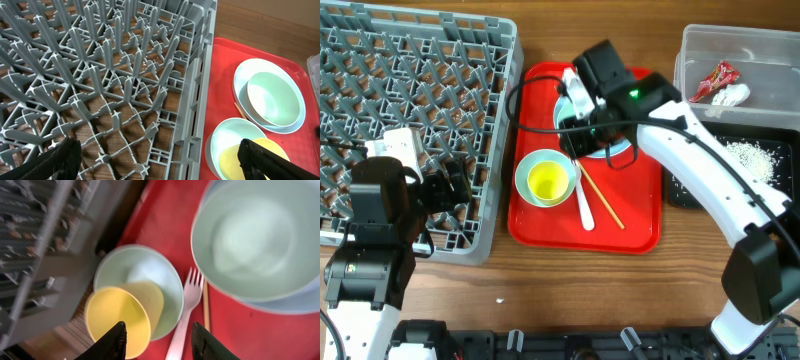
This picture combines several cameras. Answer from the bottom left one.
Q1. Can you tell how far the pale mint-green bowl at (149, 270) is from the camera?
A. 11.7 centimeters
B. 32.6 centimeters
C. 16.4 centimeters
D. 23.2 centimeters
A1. D

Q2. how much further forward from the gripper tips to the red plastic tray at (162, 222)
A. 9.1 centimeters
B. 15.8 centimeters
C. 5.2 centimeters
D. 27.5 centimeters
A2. B

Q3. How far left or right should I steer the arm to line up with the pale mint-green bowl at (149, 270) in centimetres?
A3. left 1.3 centimeters

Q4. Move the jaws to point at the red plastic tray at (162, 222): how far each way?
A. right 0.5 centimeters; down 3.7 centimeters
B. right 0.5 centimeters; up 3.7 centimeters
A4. B

